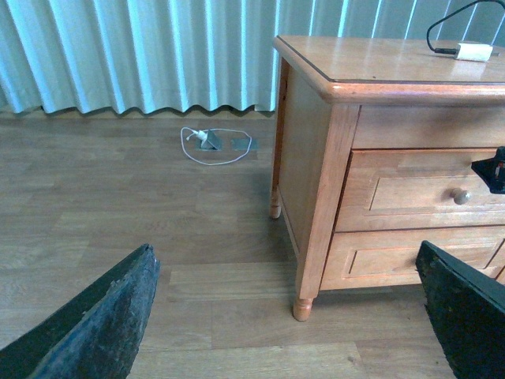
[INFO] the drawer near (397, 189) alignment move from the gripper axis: right: 8.4 in / down: 6.5 in
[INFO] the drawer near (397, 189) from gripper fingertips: 17.1 in
